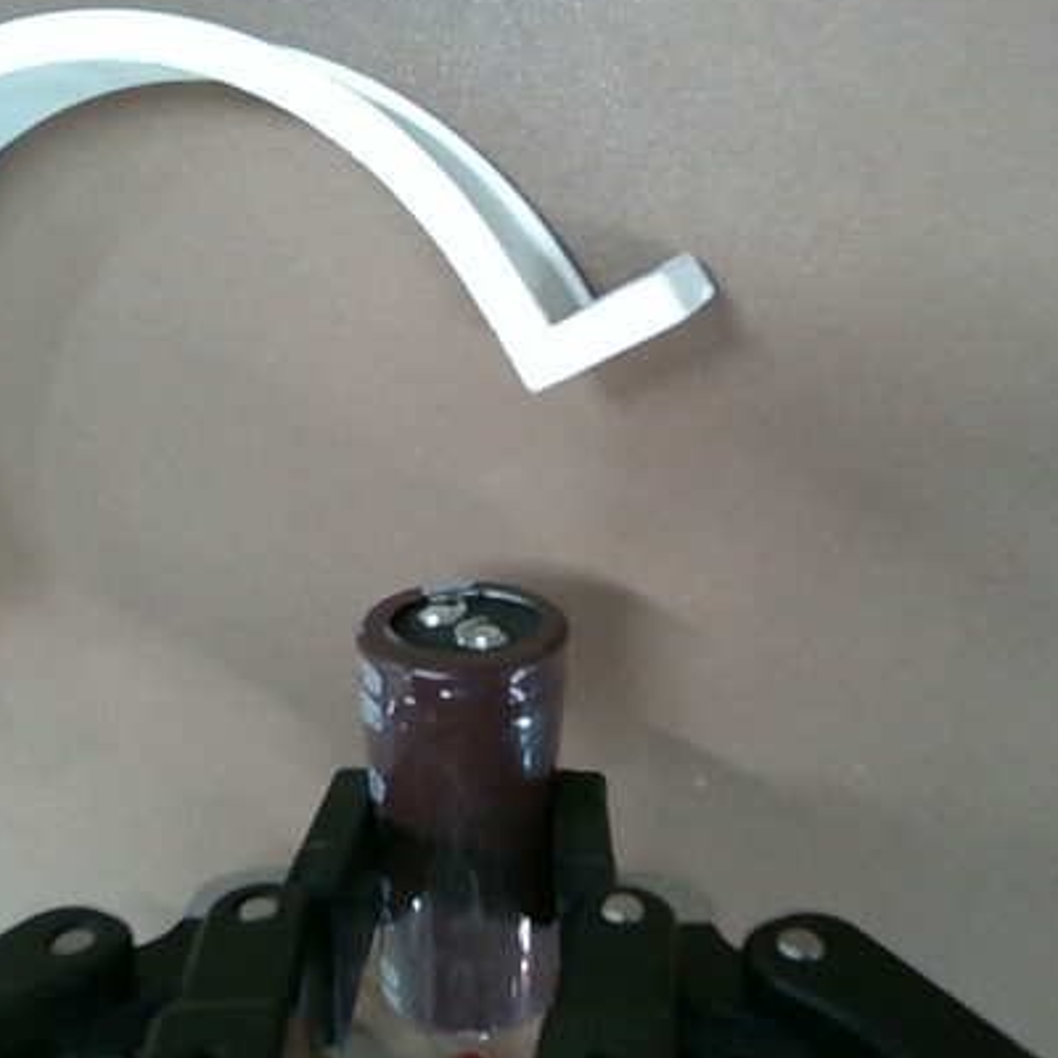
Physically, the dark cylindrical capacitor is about 67 millimeters in length.
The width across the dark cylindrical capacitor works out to 26 millimeters.
